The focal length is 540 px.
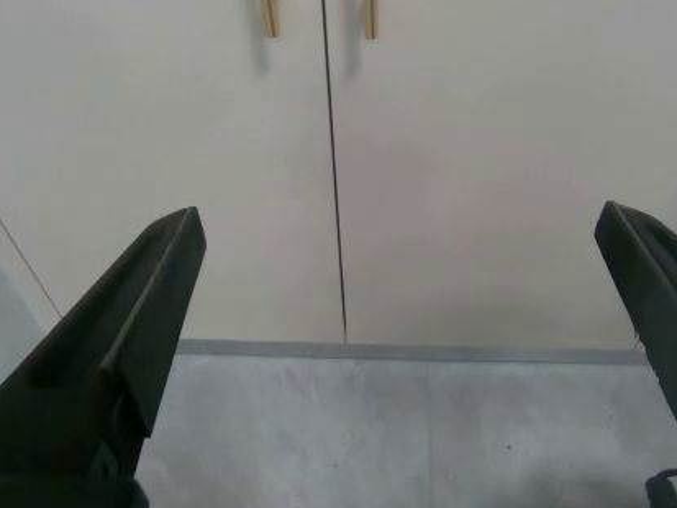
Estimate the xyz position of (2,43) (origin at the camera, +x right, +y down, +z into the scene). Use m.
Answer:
(-0.289, -0.181, 0.468)

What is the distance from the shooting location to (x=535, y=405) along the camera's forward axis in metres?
0.765

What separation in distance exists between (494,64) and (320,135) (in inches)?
6.73

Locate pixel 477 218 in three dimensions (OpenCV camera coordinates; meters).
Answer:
(0.152, -0.039, 0.579)

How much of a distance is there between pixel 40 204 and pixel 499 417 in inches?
25.28

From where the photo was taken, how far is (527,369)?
808 mm

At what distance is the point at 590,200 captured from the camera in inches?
21.80

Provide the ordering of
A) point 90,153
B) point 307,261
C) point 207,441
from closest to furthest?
point 90,153, point 307,261, point 207,441

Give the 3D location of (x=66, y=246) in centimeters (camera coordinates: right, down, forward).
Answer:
(-31.6, -0.9, 63.6)

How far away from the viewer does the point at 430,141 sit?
514 mm

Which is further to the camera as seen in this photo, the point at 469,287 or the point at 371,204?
the point at 469,287

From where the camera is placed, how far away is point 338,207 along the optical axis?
578 millimetres

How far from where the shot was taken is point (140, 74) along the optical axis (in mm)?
481

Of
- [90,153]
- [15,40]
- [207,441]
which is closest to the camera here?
[15,40]

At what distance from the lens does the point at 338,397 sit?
792 millimetres

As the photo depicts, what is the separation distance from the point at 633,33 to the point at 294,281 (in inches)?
17.17

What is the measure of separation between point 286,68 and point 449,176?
0.636 ft

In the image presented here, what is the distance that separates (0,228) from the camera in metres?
0.620

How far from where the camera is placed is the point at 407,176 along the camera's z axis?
54.4 cm

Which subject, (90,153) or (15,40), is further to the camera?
(90,153)

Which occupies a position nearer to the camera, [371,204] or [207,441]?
[371,204]

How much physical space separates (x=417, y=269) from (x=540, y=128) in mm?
220

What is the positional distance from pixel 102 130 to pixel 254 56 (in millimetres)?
174
